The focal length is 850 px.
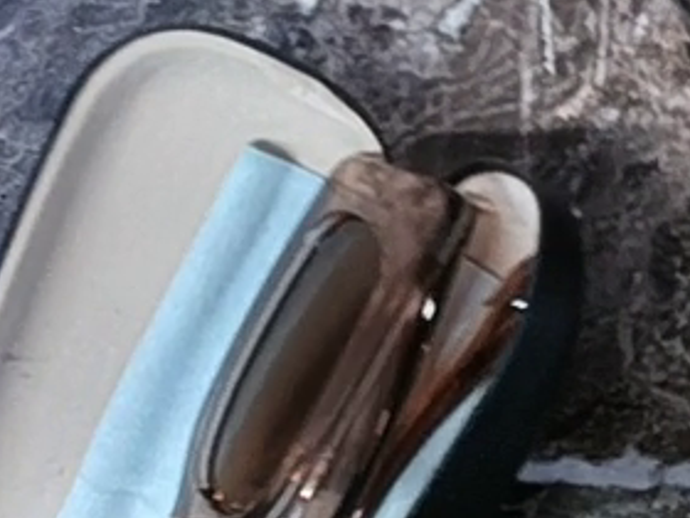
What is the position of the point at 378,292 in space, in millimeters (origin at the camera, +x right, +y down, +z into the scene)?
(5, 5, 120)

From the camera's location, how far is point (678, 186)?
0.425ft

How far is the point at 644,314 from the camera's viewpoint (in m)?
0.130

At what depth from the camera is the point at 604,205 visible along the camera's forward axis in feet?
0.446

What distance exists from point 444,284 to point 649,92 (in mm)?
52

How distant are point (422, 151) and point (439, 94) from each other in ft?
0.037

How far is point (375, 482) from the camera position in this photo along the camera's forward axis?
0.375ft

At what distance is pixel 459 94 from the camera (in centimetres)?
15.4

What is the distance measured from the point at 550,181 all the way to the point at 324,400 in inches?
2.18

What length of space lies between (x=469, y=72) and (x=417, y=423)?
0.071 meters

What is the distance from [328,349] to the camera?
122mm

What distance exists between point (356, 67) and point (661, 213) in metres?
0.069

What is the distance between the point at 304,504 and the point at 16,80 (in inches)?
6.76

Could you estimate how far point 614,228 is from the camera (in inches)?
5.30

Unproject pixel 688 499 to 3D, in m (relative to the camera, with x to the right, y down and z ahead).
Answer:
(0.054, 0.038, 0.121)

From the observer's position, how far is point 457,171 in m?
0.152

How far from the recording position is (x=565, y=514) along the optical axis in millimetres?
131

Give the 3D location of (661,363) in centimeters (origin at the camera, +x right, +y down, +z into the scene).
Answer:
(5.0, 1.7, 12.7)
